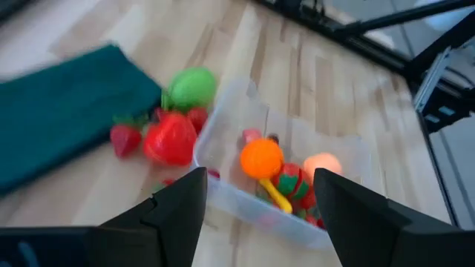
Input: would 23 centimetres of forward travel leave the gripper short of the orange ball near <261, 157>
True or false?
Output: False.
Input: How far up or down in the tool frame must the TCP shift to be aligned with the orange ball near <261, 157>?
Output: Down by 6.4 centimetres.
